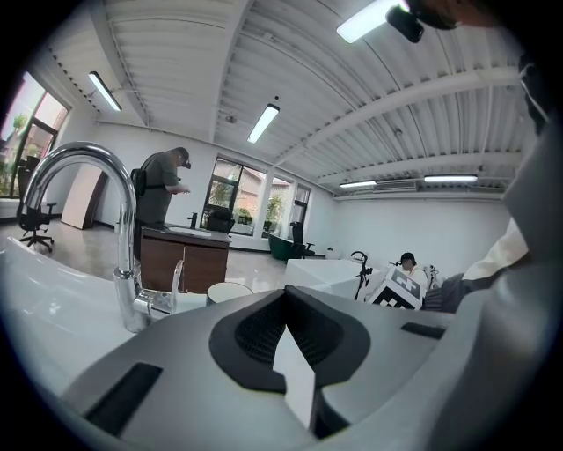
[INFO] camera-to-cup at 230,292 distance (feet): 0.6
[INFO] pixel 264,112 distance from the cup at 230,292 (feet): 6.8
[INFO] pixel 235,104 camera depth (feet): 5.4
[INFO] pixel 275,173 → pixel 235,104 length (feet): 7.3
